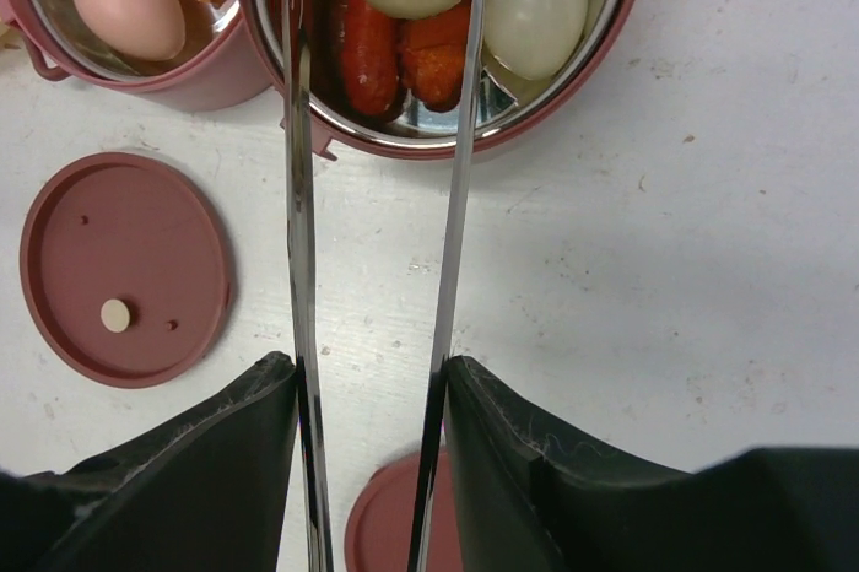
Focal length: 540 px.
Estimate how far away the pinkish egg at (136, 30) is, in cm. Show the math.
Physical span ≈ 4.9 cm
Edge pixels: (91, 30), (185, 30)
Span in the image = 185 - 91 = 94 px
Distance from the camera = focal length * physical span / span in the image = 540 * 4.9 / 94 = 28.1 cm
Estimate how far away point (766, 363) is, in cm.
26.6
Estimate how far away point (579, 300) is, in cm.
28.1
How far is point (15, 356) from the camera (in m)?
0.37
